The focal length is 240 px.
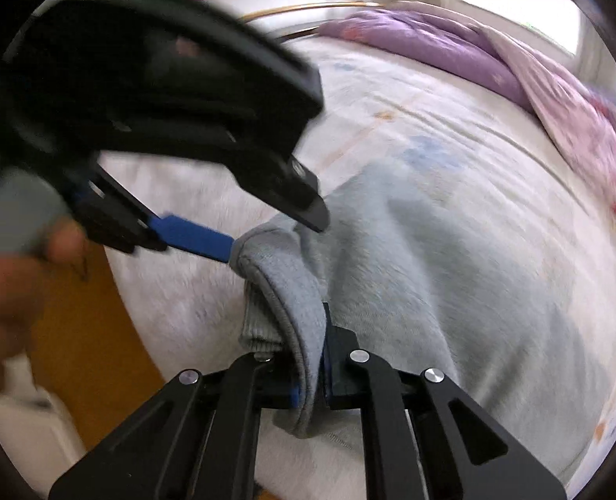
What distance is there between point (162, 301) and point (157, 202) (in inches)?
5.65

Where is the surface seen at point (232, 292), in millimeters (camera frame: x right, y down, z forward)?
(-70, 40, 214)

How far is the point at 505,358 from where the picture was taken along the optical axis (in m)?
0.136

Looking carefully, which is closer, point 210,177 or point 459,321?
point 459,321

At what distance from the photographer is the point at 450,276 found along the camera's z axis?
18.4cm

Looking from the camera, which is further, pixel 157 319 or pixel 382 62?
pixel 382 62

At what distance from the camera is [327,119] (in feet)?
1.109

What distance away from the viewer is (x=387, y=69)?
0.439 m

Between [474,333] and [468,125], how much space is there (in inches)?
14.60

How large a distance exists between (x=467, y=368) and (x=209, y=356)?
0.220 metres

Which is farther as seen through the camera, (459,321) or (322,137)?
(322,137)

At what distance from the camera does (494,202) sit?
0.238 metres

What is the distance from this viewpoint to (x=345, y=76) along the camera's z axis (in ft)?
1.365

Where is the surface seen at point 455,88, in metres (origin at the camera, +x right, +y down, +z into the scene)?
(0.347, -0.383, 0.394)

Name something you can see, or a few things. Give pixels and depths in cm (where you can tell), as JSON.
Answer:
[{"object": "light grey sweatshirt", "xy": [443, 268]}, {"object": "white bed sheet", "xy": [443, 124], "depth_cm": 32.5}, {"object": "window", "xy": [519, 18]}]

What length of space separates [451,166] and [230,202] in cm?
29.3

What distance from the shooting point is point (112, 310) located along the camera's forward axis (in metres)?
0.217

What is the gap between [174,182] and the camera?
11.66 inches
